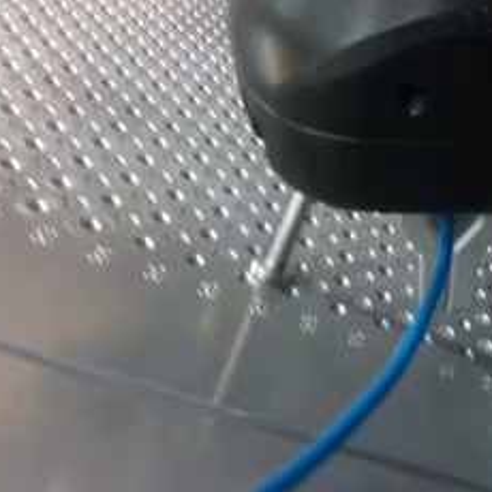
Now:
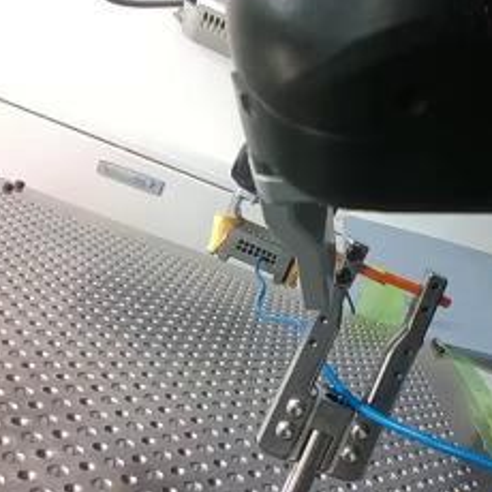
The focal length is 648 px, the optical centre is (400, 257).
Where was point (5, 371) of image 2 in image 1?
[117, 24]
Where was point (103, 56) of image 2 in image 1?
out of view
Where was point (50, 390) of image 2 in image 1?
[157, 44]
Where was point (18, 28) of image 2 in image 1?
out of view
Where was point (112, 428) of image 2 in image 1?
[212, 79]
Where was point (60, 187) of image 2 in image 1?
out of view
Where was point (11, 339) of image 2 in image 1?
[119, 0]
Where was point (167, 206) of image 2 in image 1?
out of view
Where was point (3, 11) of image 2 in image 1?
out of view
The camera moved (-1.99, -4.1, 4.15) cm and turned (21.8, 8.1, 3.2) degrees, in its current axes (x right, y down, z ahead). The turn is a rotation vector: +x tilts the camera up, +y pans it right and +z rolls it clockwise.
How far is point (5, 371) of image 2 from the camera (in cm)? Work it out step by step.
In image 1: (117, 24)
Lens distortion: small
Corrected for the turn = (117, 24) rotated by (-21.8, -8.1, -3.2) degrees = (14, 292)
Shift in y = 292 - 371 = -79 px
Pixels from centre = 292 - 257 = 35 px
Depth = (focal length * move down - pixels from centre * move ahead) / shift = (648 * (-4.1) - 35 * 4.15) / (-79) = (-2656.8 - 145.25) / (-79) = -2802.05 / (-79) = 35.5 cm
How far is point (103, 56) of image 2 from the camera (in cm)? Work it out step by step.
In image 1: out of view, so can't triangulate
Estimated depth: about 125.3 cm
